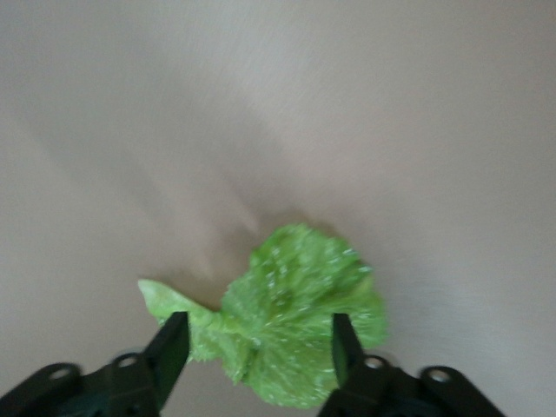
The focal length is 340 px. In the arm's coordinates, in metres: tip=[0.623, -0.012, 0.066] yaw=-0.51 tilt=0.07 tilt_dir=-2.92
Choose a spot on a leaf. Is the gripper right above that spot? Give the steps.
Leaf: pixel (299, 318)
Spot straight below the gripper: (270, 291)
Offset right in the image ≈ 0.020 m
Offset up in the image ≈ -0.019 m
Image right, in the arm's axes = (cos(yaw), sin(yaw)) = (cos(-0.51), sin(-0.51)) = (0.873, -0.488)
Image up, in the arm's axes = (-sin(yaw), cos(yaw)) = (0.488, 0.873)
Move = offset right × image right + offset up × image up = 0.020 × (0.873, -0.488) + (-0.019) × (0.488, 0.873) = (0.008, -0.026) m
New position = tip + move = (0.623, -0.012) + (0.008, -0.026) = (0.631, -0.038) m
Length of the move = √(0.008² + (-0.026)²) = 0.027 m
Lined up (within 0.02 m)? 0.027 ≥ 0.02, so no
